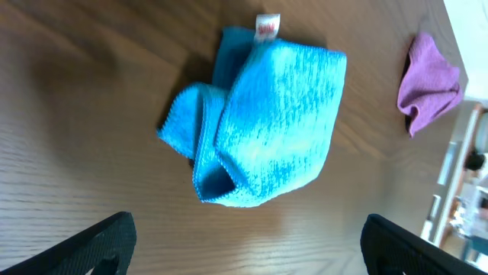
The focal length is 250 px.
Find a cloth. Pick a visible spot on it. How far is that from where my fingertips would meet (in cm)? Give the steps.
Where the fingertips would meet: at (243, 225), depth: about 9.5 cm
Cloth: at (252, 127), depth: about 17.8 cm
Forward = object depth - fingertip depth = 17.8 - 9.5 = 8.3 cm
Right of the fingertips: about 0.5 cm
Down from the fingertips: about -4.1 cm
Total distance = sqrt(forward^2 + right^2 + down^2) = sqrt(8.3^2 + 0.5^2 + (-4.1)^2) = 9.3 cm
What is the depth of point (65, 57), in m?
0.13
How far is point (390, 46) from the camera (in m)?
0.39
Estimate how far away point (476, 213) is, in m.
1.24
